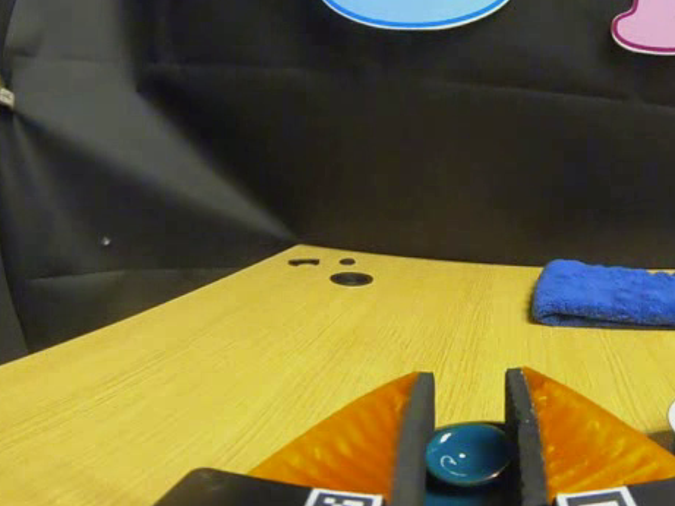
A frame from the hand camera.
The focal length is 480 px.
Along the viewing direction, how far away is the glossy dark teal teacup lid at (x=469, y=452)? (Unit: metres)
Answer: 0.113
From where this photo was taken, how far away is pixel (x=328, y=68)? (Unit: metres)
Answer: 0.570
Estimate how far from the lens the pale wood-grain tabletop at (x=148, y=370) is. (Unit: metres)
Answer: 0.332
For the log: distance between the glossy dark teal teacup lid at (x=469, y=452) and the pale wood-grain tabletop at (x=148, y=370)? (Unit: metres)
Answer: 0.289
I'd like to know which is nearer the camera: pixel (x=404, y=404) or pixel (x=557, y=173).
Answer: pixel (x=404, y=404)
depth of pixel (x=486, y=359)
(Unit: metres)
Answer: 0.374
